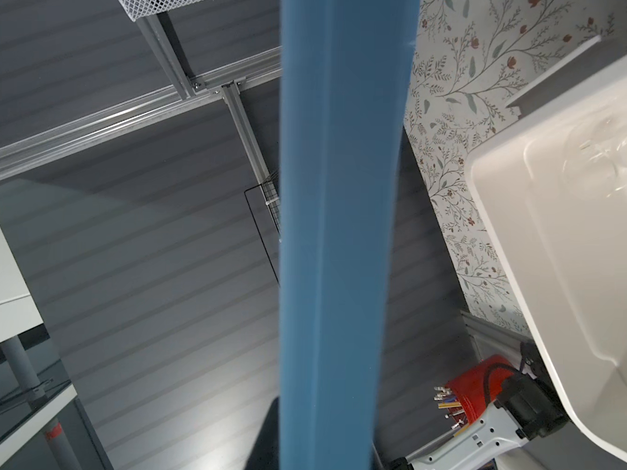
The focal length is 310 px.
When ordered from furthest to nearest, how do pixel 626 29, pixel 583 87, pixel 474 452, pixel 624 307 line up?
pixel 474 452
pixel 624 307
pixel 626 29
pixel 583 87

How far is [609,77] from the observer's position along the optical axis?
0.666ft

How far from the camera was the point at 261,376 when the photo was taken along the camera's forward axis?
2.494 feet

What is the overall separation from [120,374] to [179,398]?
0.140 meters

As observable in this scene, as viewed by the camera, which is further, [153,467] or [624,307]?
[153,467]

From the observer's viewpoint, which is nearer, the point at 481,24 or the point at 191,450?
the point at 481,24

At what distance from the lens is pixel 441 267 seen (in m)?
0.846

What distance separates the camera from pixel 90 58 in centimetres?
51.0

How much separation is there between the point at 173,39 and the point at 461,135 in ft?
1.798

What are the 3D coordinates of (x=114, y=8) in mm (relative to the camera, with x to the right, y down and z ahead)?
(-279, -298, 441)

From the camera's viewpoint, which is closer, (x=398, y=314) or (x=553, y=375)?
(x=553, y=375)

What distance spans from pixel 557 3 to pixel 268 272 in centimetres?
65.1

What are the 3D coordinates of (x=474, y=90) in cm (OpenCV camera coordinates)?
(27.2, -22.9, 53.0)

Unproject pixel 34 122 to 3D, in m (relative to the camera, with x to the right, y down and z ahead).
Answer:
(-0.536, -0.201, 0.604)

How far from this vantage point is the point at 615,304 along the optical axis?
362mm

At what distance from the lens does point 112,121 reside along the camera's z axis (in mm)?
675

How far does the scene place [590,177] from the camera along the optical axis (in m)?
0.370

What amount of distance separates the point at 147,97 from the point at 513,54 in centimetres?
68.3

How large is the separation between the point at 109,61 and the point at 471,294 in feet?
2.899

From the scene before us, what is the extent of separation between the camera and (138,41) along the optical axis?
518mm

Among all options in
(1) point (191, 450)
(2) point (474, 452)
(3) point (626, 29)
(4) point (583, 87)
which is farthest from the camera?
(1) point (191, 450)

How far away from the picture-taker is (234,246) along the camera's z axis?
0.743m

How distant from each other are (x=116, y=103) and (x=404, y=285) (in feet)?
2.556
